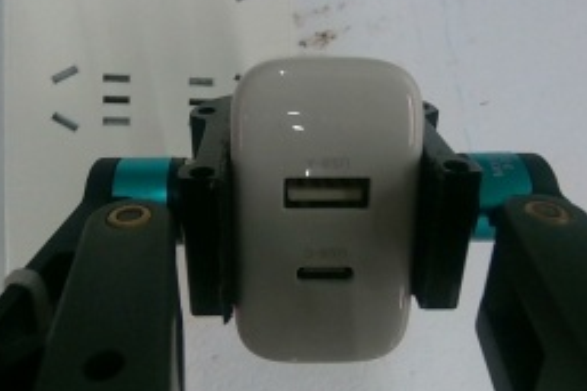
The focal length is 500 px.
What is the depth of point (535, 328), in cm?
6.1
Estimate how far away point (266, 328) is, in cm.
9.5
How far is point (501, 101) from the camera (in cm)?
22.8
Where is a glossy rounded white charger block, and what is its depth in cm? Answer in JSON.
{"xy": [327, 213], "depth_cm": 8.8}
